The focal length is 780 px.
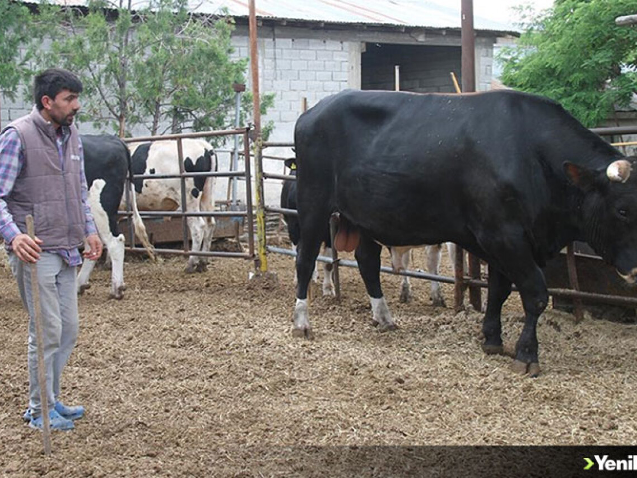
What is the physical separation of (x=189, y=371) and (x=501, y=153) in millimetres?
2470

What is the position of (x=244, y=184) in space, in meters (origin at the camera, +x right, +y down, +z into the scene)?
(-1.48, -1.09, 15.62)

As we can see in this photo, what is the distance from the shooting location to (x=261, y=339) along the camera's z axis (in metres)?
5.89

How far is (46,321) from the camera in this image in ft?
12.7

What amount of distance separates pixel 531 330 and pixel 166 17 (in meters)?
9.07

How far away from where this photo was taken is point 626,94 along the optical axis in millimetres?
18539

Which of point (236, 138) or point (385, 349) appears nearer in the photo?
point (385, 349)

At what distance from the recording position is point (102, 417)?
167 inches

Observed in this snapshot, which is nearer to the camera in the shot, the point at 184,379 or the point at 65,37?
the point at 184,379

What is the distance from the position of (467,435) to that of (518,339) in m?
1.71

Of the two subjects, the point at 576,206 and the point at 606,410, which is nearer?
the point at 606,410

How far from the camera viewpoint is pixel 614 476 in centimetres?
331

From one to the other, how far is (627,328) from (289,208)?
13.1ft

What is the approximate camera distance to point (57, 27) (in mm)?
12200

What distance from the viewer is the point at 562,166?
15.9 feet

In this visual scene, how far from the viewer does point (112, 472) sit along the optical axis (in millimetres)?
3482

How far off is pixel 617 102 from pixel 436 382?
1642 cm

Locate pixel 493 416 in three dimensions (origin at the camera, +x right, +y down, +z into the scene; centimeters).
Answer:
(93, 94, 412)

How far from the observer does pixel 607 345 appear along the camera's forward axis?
539 centimetres

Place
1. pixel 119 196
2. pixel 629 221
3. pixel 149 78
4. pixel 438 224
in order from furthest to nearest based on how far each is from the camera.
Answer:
pixel 149 78 > pixel 119 196 > pixel 438 224 > pixel 629 221

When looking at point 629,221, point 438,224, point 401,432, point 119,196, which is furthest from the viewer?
point 119,196

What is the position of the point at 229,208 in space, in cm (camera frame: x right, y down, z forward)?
(-144, -49, 1272)

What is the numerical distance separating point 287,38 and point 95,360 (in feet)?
39.2
